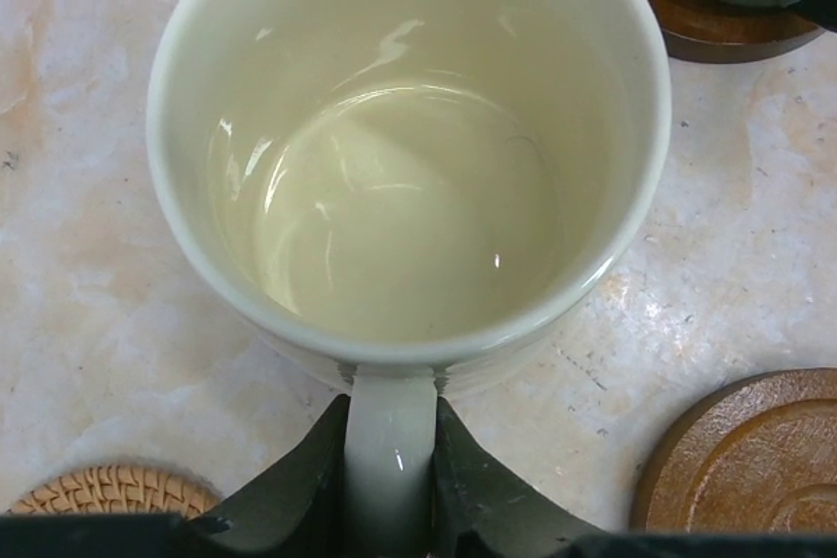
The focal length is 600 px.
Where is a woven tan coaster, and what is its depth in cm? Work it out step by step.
Location: (117, 490)
Opposite edges: (35, 488), (212, 491)
Size in pixels = √((212 − 35)² + (491 − 488)²) = 177 px
Physical size ≈ 5.8 cm
Distance = focal length × physical size / size in pixels = 600 × 5.8 / 177 = 19.7 cm
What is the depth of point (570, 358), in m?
0.19
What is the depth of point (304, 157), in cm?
15.2
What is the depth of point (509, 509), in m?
0.08
